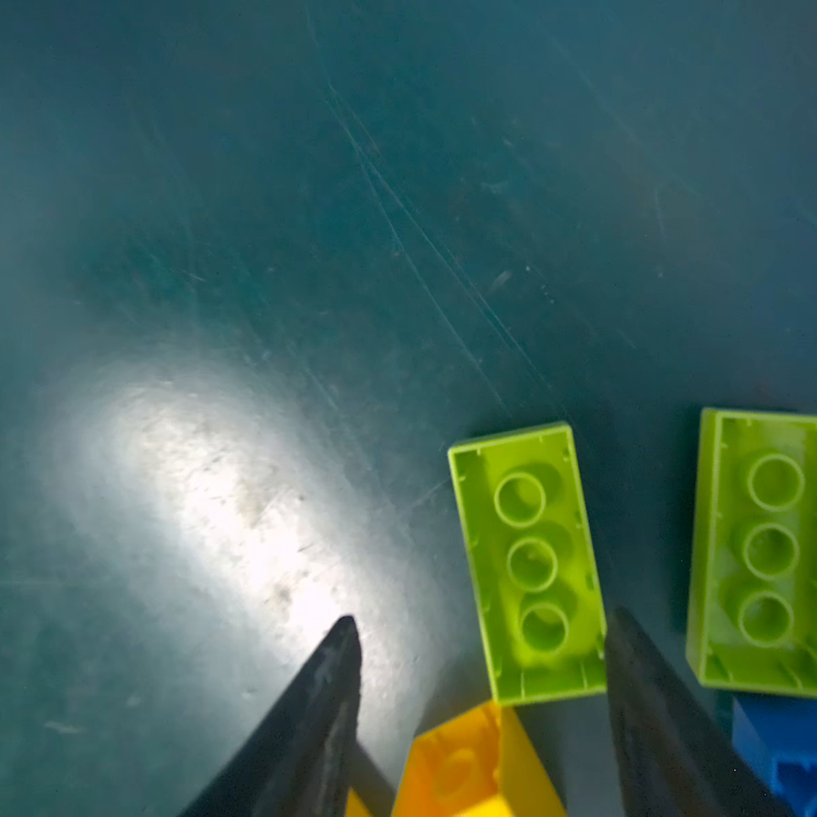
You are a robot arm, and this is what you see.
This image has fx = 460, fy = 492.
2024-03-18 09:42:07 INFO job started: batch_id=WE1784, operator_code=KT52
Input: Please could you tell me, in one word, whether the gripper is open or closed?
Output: Open
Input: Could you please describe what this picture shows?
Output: Several plastic toy bricks in green, yellow and blue lie on a dark, scratched teal surface, with two dark gripper fingers reaching in from the bottom edge.
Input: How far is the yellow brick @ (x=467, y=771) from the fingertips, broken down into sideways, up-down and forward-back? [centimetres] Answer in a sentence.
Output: The fingertips will meet the yellow brick @ (x=467, y=771) after a gripper-frame move of 0.0 cm to the left, 4.6 cm down and 0.0 cm back.
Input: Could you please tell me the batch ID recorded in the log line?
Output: WE1784
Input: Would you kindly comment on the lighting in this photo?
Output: Bright glare reflecting off the surface
